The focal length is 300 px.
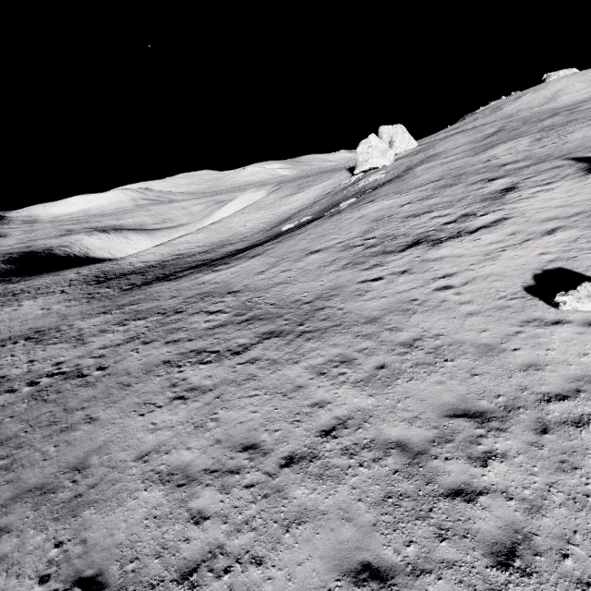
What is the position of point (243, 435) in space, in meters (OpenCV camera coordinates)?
(-1.54, 4.14, 8.74)

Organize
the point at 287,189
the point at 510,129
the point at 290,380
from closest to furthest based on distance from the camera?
the point at 290,380
the point at 510,129
the point at 287,189

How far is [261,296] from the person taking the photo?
58.9ft

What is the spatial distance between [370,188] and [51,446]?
1499 inches

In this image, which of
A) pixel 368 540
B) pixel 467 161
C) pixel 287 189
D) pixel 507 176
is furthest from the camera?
pixel 287 189

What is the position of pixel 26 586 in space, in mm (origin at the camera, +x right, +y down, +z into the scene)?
(-5939, 6428, 6520)

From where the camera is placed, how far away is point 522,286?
35.1 ft

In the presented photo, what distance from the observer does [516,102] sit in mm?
79312

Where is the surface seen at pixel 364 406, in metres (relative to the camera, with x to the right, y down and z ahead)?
(1.96, 3.17, 8.41)

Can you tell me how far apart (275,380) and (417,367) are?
4.78 m

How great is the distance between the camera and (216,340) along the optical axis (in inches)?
580

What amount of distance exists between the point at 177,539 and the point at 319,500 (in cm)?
331

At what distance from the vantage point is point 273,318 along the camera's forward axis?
14.9 meters

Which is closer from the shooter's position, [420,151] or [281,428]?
[281,428]

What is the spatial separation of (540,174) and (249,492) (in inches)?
950

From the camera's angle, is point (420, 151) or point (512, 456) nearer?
point (512, 456)

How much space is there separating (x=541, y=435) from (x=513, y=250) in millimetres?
9246

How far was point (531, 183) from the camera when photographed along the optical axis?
1833 cm

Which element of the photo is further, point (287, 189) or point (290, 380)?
point (287, 189)

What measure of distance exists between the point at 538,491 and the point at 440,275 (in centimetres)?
910

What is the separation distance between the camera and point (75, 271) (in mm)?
54062

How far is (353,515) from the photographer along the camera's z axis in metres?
6.04

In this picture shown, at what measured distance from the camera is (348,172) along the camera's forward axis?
65688 mm
